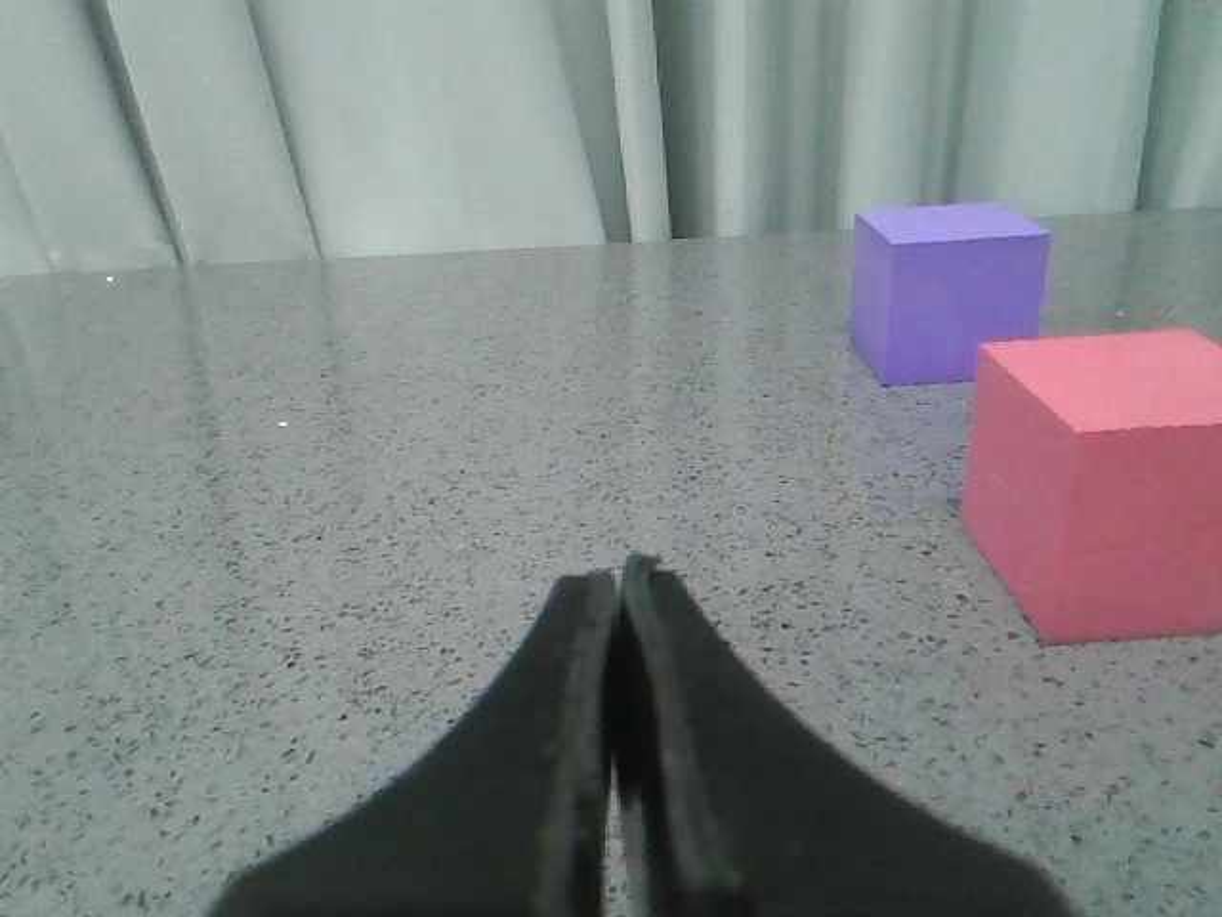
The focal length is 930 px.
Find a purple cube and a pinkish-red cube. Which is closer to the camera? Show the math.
Purple cube: at (948, 277), depth: about 36.4 cm
Pinkish-red cube: at (1093, 501), depth: about 21.7 cm
Comparison: 21.7 < 36.4
Answer: pinkish-red cube
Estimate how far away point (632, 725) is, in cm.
9.7
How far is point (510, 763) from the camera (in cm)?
7.3
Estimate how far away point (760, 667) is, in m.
0.232
